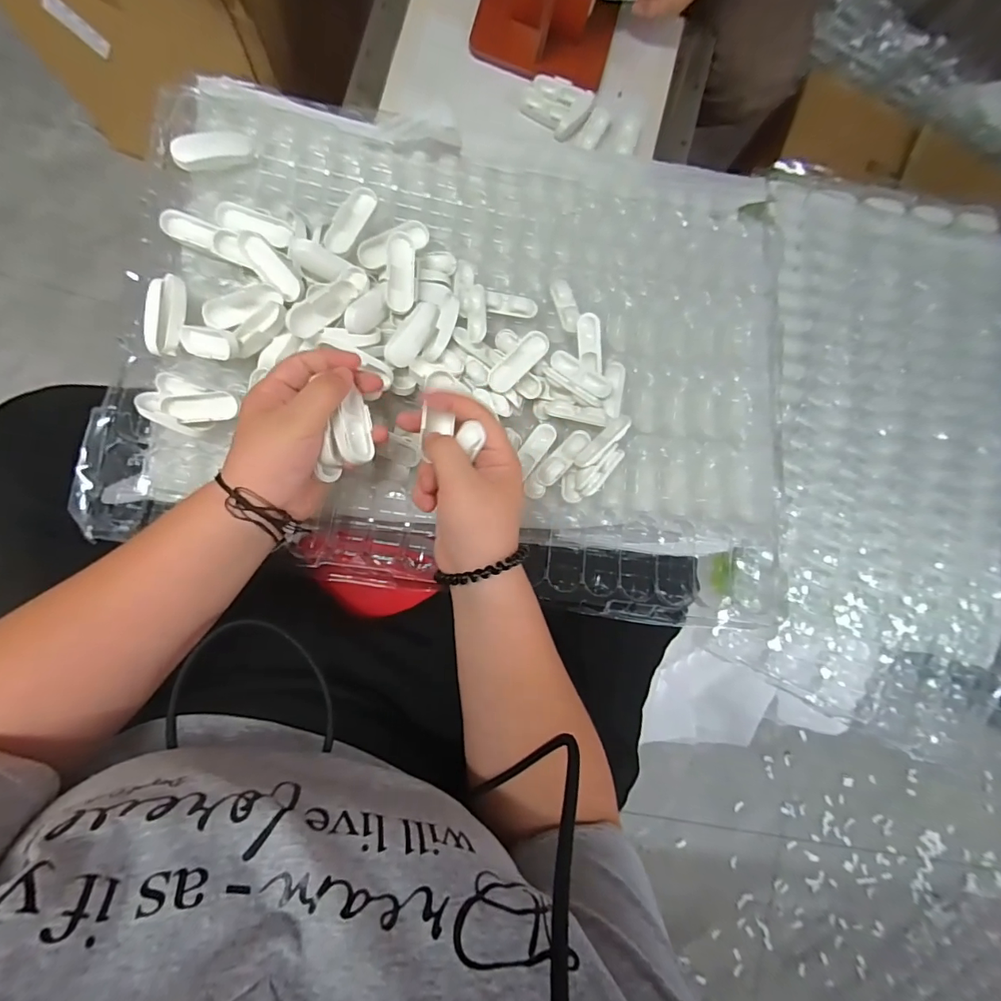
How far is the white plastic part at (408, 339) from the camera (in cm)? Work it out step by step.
Opposite edges: (434, 304), (391, 365)
Actual span ≈ 6.5 cm
Span in the image = √((434 - 391)² + (365 - 304)²) = 75 px
Focal length ≈ 470 px
Depth = focal length · actual span / span in the image = 470 · 6.5 / 75 = 40.7 cm
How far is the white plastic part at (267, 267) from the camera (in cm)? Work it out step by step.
Opposite edges: (240, 234), (299, 298)
Actual span ≈ 7.5 cm
Span in the image = √((299 - 240)² + (298 - 234)²) = 87 px
Depth = focal length · actual span / span in the image = 470 · 7.5 / 87 = 40.5 cm
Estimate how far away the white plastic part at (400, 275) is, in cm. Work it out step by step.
Opposite edges: (400, 235), (400, 315)
Actual span ≈ 6.9 cm
Span in the image = 315 - 235 = 80 px
Depth = focal length · actual span / span in the image = 470 · 6.9 / 80 = 40.5 cm
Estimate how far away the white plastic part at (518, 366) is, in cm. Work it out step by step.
Opposite edges: (545, 335), (491, 390)
Actual span ≈ 6.9 cm
Span in the image = √((545 - 491)² + (390 - 335)²) = 77 px
Depth = focal length · actual span / span in the image = 470 · 6.9 / 77 = 42.1 cm
